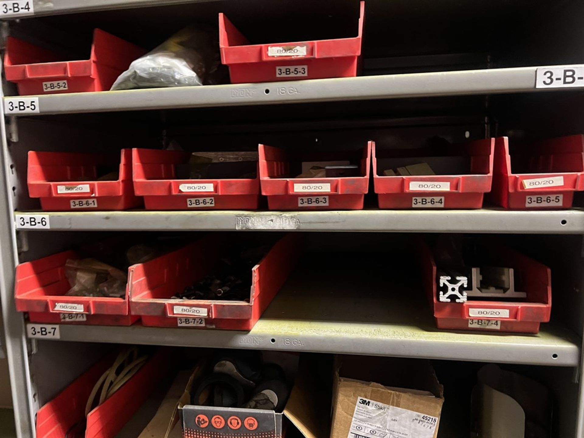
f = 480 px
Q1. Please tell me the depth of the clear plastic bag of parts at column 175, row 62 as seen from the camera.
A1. roughly 77.2 centimeters

